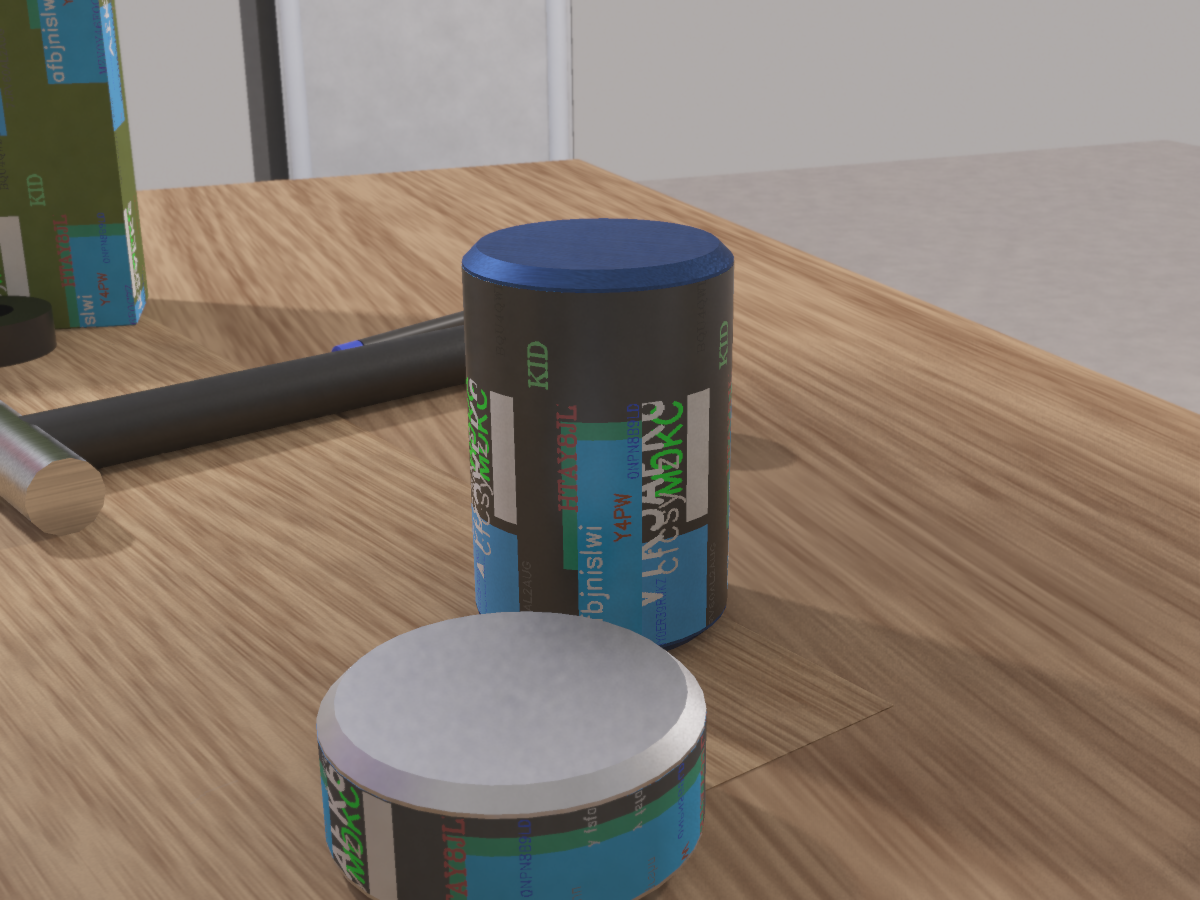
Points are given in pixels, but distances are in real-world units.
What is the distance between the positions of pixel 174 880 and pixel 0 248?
0.493 metres

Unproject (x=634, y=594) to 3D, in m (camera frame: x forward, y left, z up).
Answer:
(0.407, -0.009, -0.039)

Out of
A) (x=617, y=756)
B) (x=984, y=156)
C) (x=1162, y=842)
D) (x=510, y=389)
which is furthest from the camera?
(x=984, y=156)

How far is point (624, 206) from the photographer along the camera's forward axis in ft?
3.424

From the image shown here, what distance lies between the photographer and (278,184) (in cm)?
114.1

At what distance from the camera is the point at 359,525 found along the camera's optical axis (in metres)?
0.510

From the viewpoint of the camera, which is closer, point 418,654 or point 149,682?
point 418,654

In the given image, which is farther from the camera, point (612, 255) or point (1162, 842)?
point (612, 255)

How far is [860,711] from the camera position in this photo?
390 mm

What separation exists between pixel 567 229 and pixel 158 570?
17.2 cm

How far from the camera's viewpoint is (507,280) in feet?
1.265

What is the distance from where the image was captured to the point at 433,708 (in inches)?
12.73

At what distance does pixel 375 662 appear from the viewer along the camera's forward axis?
13.52 inches

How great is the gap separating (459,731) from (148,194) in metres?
0.882

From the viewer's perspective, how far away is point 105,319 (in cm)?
75.4

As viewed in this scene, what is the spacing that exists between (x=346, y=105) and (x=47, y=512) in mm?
1795

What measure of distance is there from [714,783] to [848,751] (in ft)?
0.121

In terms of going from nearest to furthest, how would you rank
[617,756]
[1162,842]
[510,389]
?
[617,756] < [1162,842] < [510,389]

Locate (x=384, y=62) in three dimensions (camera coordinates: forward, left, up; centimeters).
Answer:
(218.5, 31.1, 55.9)

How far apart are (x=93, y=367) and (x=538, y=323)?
0.374 meters

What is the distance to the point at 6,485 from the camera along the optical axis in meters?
0.507

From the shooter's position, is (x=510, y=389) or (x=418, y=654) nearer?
(x=418, y=654)

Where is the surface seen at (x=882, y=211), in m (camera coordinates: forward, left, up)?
(4.838, -0.903, 0.762)
